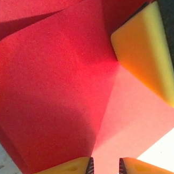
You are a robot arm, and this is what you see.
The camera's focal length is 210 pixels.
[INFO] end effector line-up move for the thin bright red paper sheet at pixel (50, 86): 2.3 cm left, 3.6 cm up.
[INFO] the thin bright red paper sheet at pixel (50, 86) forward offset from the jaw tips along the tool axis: 0.8 cm.
